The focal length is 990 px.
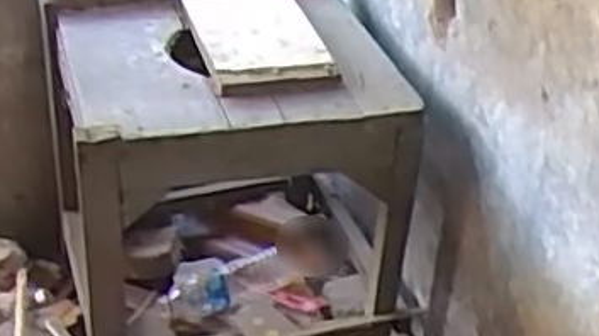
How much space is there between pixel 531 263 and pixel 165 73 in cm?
49.7

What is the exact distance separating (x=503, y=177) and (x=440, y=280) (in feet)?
0.73

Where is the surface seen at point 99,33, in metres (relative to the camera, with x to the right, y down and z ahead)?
(-0.257, -0.174, 1.274)

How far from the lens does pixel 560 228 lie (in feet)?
3.35

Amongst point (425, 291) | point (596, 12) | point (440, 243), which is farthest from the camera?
point (425, 291)

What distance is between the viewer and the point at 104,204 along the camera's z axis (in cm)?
115.8

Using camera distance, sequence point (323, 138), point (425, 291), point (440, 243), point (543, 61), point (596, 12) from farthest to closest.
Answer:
point (425, 291) > point (440, 243) > point (323, 138) > point (543, 61) > point (596, 12)

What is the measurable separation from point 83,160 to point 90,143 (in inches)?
1.35

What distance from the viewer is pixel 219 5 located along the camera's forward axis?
4.409 feet

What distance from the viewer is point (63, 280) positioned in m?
1.49

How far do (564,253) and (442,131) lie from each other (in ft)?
0.75

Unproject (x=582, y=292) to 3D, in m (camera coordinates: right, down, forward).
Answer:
(0.289, 0.127, 1.001)

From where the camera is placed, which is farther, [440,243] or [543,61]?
[440,243]

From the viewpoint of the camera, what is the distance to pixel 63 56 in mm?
1278

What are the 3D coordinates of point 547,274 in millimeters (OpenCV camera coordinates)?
(268, 115, 1062)

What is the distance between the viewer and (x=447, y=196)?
1.24 meters

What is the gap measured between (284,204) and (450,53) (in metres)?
0.52

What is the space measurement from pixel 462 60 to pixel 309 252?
18.14 inches

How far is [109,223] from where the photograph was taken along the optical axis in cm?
117.4

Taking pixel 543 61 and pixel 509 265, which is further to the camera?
pixel 509 265

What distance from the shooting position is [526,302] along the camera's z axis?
1112 millimetres

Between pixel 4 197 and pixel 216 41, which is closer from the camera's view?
pixel 216 41

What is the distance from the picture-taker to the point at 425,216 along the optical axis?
1.32 meters
